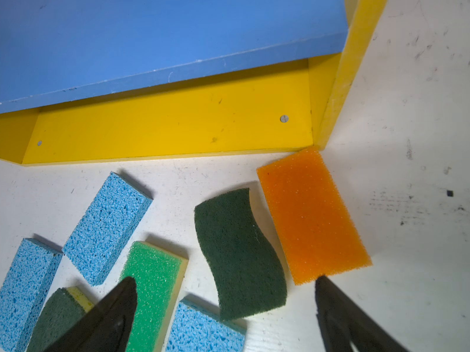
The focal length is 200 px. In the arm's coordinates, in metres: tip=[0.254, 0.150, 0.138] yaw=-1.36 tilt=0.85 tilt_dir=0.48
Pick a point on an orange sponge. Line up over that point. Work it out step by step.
Orange sponge: at (317, 233)
Where the gripper would land: (255, 266)
Gap right in the image ≈ 0.060 m
Gap up in the image ≈ 0.027 m
Image right, in the arm's axes = (cos(yaw), sin(yaw)) = (cos(-1.36), sin(-1.36)) = (0.209, -0.978)
Image up, in the arm's axes = (-sin(yaw), cos(yaw)) = (0.978, 0.209)
Move = gap right × image right + gap up × image up = 0.060 × (0.209, -0.978) + 0.027 × (0.978, 0.209) = (0.039, -0.053) m
New position = tip + move = (0.254, 0.150) + (0.039, -0.053) = (0.293, 0.097) m
Length of the move = √(0.039² + (-0.053)²) = 0.066 m
Lined up before moving (within 0.02 m)? 0.066 ≥ 0.02, so no
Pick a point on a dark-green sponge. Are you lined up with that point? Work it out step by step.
Dark-green sponge: at (239, 253)
Where the gripper would land: (255, 266)
Gap right in the image ≈ -0.015 m
Gap up in the image ≈ 0.010 m
Image right, in the arm's axes = (cos(yaw), sin(yaw)) = (cos(-1.36), sin(-1.36)) = (0.209, -0.978)
Image up, in the arm's axes = (-sin(yaw), cos(yaw)) = (0.978, 0.209)
Move = gap right × image right + gap up × image up = -0.015 × (0.209, -0.978) + 0.010 × (0.978, 0.209) = (0.007, 0.017) m
New position = tip + move = (0.254, 0.150) + (0.007, 0.017) = (0.261, 0.167) m
Length of the move = √(0.007² + 0.017²) = 0.018 m
Lined up (within 0.02 m)? 0.018 < 0.02, so yes
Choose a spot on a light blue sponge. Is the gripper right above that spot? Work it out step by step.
Light blue sponge: at (106, 226)
Where the gripper would land: (255, 266)
Gap right in the image ≈ -0.197 m
Gap up in the image ≈ 0.041 m
Image right, in the arm's axes = (cos(yaw), sin(yaw)) = (cos(-1.36), sin(-1.36)) = (0.209, -0.978)
Image up, in the arm's axes = (-sin(yaw), cos(yaw)) = (0.978, 0.209)
Move = gap right × image right + gap up × image up = -0.197 × (0.209, -0.978) + 0.041 × (0.978, 0.209) = (-0.001, 0.201) m
New position = tip + move = (0.254, 0.150) + (-0.001, 0.201) = (0.253, 0.351) m
Length of the move = √((-0.001)² + 0.201²) = 0.201 m
Lined up (within 0.02 m)? 0.201 ≥ 0.02, so no
